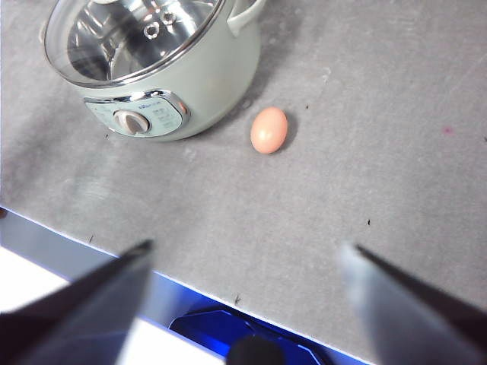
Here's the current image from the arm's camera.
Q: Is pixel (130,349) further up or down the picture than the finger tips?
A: down
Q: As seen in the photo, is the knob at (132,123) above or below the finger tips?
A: above
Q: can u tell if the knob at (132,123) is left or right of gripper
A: left
